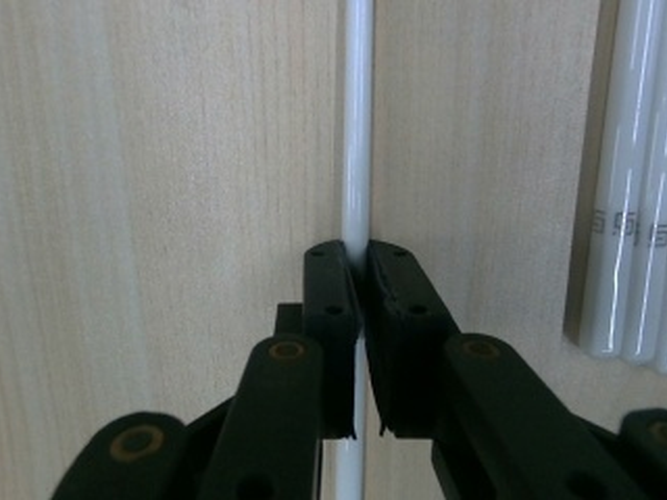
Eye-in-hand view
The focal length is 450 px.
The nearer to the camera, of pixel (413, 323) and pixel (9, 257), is pixel (413, 323).
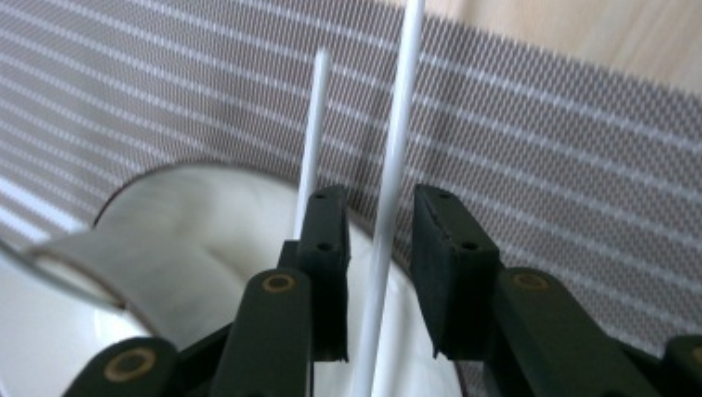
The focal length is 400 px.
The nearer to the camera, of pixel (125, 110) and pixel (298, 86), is pixel (298, 86).
